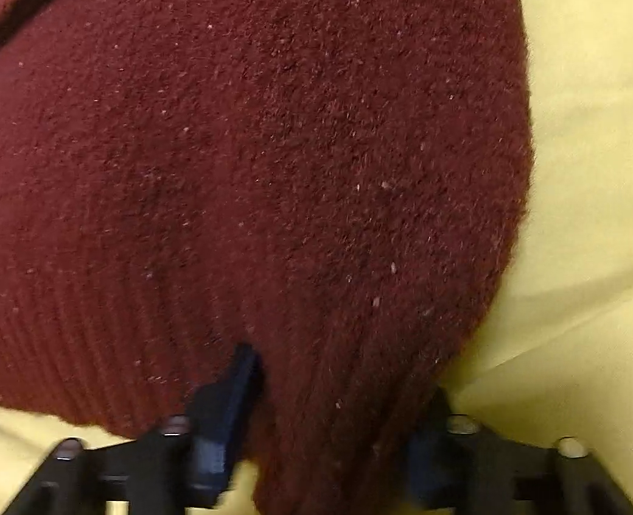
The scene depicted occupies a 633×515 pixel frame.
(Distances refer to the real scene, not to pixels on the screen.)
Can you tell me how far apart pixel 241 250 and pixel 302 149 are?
0.032 meters

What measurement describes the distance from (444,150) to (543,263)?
42 millimetres

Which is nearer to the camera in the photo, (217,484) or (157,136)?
(217,484)

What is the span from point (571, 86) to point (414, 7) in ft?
0.178

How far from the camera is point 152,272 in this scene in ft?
0.366

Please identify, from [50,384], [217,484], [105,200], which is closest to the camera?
[217,484]

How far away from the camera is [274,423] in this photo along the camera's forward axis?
97mm

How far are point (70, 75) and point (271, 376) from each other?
140 millimetres

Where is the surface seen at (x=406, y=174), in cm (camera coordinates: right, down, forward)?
(2.2, -2.0, 8.8)

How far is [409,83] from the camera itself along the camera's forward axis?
0.085 meters

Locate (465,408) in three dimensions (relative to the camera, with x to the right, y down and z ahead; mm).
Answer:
(40, 41, 92)

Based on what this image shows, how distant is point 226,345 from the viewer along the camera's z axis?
108 millimetres

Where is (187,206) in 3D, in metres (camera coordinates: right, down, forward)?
(-0.039, -0.015, 0.108)

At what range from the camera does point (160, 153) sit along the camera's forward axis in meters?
0.108

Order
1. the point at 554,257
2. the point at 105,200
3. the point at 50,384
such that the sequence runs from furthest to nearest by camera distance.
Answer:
the point at 50,384 > the point at 105,200 > the point at 554,257

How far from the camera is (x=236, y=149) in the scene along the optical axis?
3.89 inches

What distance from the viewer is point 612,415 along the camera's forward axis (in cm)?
7.7

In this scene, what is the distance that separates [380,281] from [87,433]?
149mm

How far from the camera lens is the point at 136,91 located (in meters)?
0.108

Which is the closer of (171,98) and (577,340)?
(577,340)

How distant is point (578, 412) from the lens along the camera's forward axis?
0.266 feet

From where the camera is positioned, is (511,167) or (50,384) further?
(50,384)
